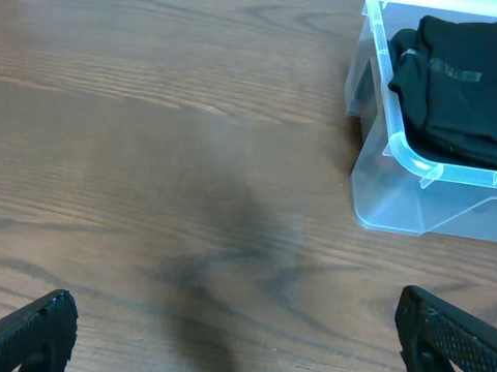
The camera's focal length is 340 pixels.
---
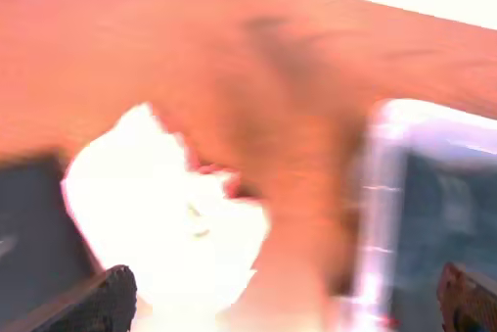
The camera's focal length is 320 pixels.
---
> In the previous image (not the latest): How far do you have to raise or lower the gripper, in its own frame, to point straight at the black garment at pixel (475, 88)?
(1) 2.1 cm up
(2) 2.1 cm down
1
